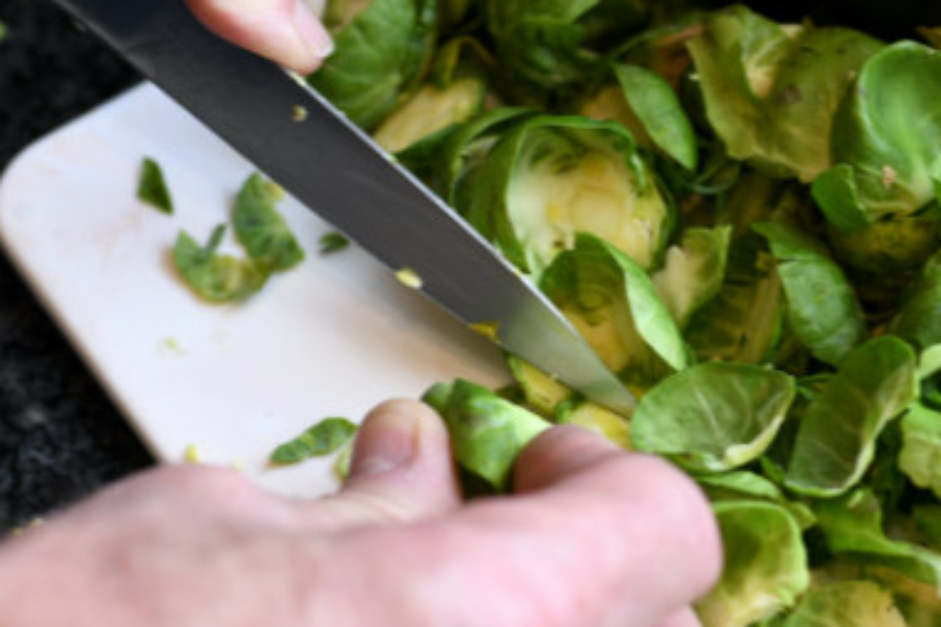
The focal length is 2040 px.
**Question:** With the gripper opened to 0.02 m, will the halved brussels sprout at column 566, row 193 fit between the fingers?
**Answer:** no

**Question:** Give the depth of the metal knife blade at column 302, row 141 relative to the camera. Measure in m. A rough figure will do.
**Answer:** Along the camera's viewing axis, the metal knife blade at column 302, row 141 is 0.30 m out.

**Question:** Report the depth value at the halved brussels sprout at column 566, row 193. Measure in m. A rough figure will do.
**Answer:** The halved brussels sprout at column 566, row 193 has a depth from the camera of 0.31 m.

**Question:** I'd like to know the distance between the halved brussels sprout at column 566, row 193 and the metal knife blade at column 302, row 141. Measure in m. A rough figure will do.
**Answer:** The halved brussels sprout at column 566, row 193 and the metal knife blade at column 302, row 141 are 0.04 m apart.

